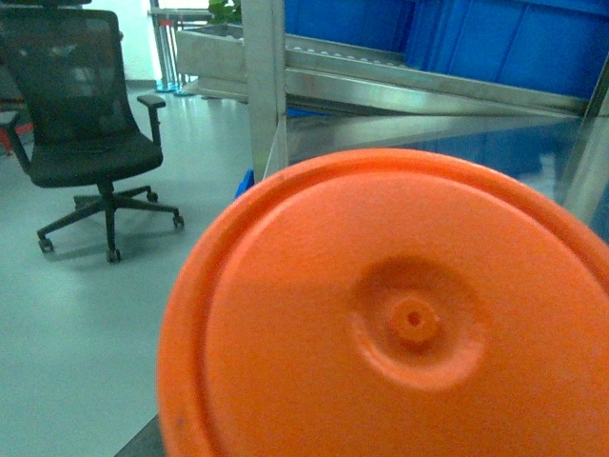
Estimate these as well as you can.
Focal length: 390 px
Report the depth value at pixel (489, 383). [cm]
6.4 centimeters
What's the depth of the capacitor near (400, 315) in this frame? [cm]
7.0 centimeters
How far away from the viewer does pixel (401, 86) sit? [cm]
70.2 centimeters
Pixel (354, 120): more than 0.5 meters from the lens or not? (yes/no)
Yes
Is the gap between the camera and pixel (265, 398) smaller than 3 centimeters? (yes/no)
No
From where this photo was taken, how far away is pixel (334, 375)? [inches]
2.6 inches
